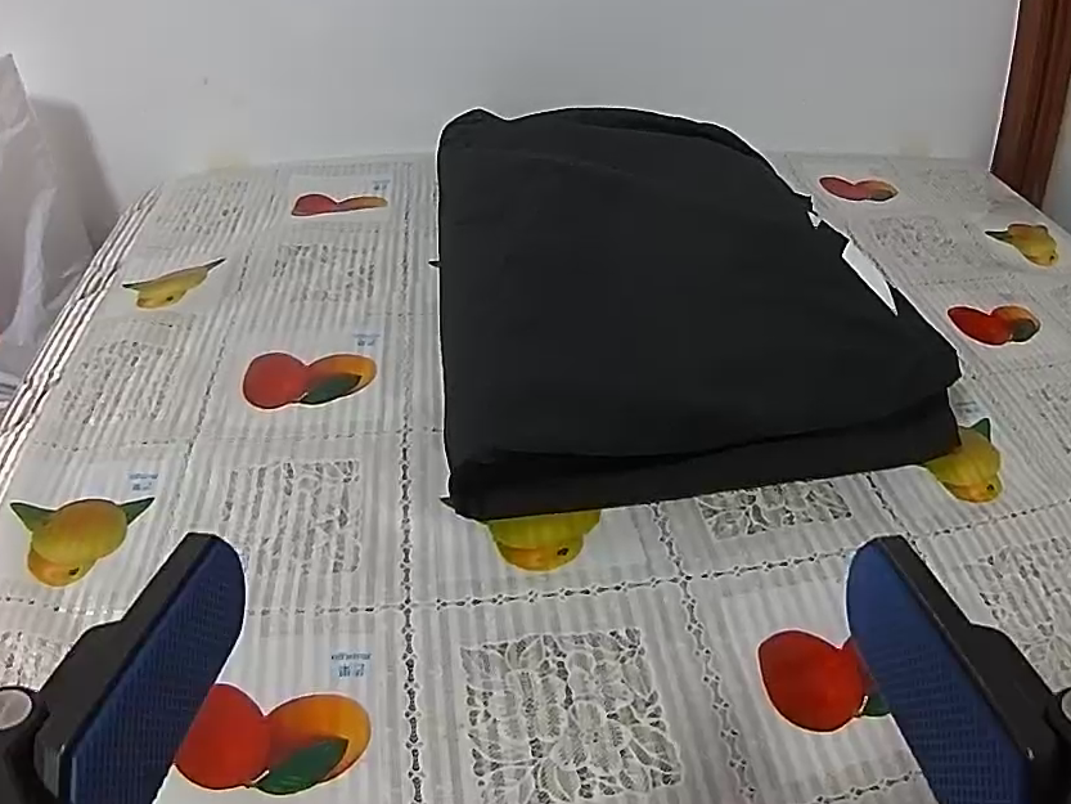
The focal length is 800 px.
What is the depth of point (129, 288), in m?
0.556
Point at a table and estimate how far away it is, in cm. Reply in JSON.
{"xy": [558, 717], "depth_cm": 28.8}
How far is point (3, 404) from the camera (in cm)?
65.9
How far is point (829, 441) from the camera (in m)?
0.398
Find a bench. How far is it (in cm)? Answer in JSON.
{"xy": [325, 728], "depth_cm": 27.9}
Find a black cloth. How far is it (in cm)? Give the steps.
Pixel: (674, 304)
Edges: (438, 320), (906, 300)
Size in the image = sqrt((906 - 438)^2 + (320 - 300)^2) = 468 px
Real size ≈ 27.4 cm
Distance = focal length * real size / size in the image = 800 * 27.4 / 468 = 46.8 cm
